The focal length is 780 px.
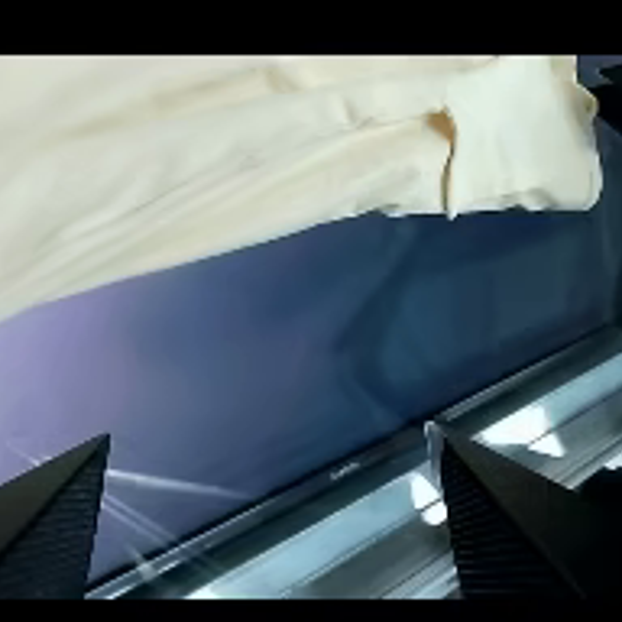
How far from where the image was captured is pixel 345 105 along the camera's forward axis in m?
0.50

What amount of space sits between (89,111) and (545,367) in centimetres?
52.6

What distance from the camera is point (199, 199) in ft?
1.47

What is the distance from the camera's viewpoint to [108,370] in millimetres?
433

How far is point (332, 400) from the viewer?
1.866 feet

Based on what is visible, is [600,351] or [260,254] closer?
[260,254]

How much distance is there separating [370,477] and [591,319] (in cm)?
34.8

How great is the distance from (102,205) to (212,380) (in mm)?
137

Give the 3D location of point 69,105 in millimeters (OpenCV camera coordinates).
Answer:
(-122, -104, 390)

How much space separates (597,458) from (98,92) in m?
0.63

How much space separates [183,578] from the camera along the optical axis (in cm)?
48.6

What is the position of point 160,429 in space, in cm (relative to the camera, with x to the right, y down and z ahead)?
(-9.1, 7.2, 46.5)

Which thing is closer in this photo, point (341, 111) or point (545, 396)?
point (341, 111)

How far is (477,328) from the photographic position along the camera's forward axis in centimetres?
68.0

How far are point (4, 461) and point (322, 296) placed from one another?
23.8cm

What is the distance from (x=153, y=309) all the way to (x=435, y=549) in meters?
0.35

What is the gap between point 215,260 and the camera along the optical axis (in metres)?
0.47

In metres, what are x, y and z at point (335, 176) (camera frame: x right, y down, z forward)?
(0.015, -0.086, 0.506)

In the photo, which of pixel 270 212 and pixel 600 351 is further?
pixel 600 351

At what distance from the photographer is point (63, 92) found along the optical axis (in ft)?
1.27

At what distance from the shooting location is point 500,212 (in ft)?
2.19
